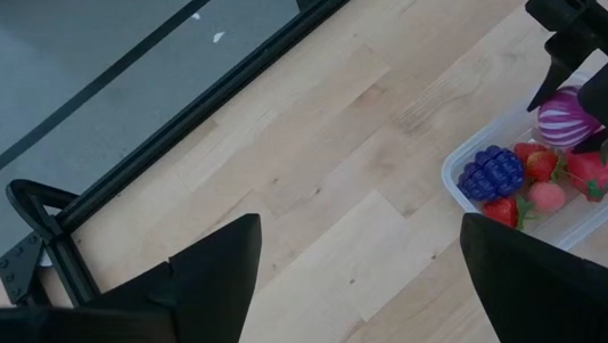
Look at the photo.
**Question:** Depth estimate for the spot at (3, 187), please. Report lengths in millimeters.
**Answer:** Approximately 1627 mm

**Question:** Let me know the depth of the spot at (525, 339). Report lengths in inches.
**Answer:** Approximately 3.0 in

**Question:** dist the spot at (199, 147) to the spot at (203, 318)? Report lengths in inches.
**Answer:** Approximately 16.0 in

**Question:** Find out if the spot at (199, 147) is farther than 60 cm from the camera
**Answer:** No

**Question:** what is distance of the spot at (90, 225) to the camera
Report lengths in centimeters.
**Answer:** Approximately 46.2 cm

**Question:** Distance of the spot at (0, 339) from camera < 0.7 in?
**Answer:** No

